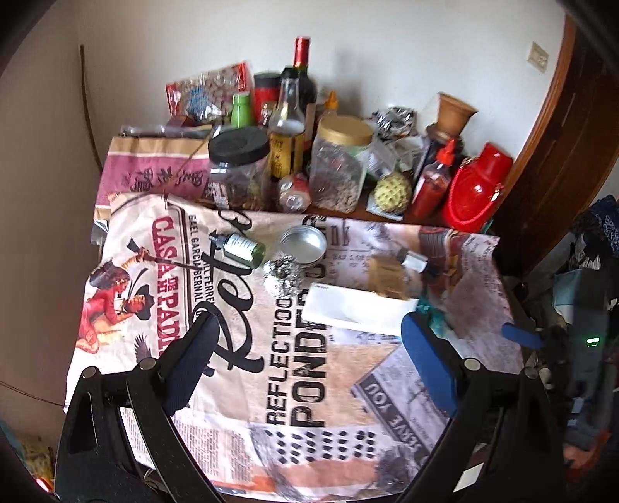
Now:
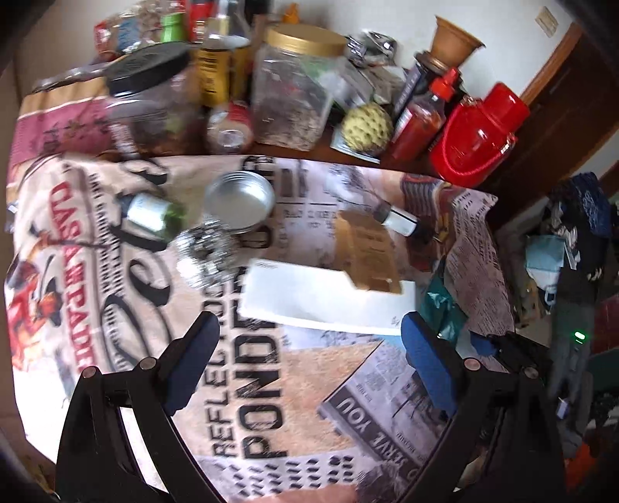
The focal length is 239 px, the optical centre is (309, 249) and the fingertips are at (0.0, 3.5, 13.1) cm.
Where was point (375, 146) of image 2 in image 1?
[397, 207]
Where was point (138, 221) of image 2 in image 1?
[231, 253]
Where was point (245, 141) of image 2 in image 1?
[305, 204]
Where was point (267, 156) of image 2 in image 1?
[321, 216]
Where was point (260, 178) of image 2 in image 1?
[316, 231]
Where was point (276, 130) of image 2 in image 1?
[326, 196]
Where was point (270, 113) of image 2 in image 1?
[322, 184]
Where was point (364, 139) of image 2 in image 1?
[389, 203]
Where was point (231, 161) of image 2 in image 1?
[295, 218]
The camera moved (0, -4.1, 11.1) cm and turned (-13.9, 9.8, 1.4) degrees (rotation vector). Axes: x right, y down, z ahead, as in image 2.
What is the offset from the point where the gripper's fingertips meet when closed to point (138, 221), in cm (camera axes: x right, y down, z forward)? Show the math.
Same point in image 1: (231, 253)
Lens distortion: too large to triangulate
Depth by eye: about 18.3 cm
Right of the camera: about -16.3 cm
Down from the camera: about -2.6 cm
From the fingertips = (right, down, depth) - fingertips = (-16.3, -2.6, 18.3) - (0.0, 3.5, 13.1) = (-16.3, -6.1, 5.2) cm
Between the fingers? no
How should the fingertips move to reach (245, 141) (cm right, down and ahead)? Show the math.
Same point in image 1: (305, 204)
Lens distortion: too large to triangulate
Depth by eye: about 25.8 cm
Right of the camera: about -7.8 cm
Down from the camera: about -13.0 cm
From the fingertips = (right, down, depth) - fingertips = (-7.8, -13.0, 25.8) - (0.0, 3.5, 13.1) = (-7.8, -16.5, 12.7) cm
Between the fingers? no
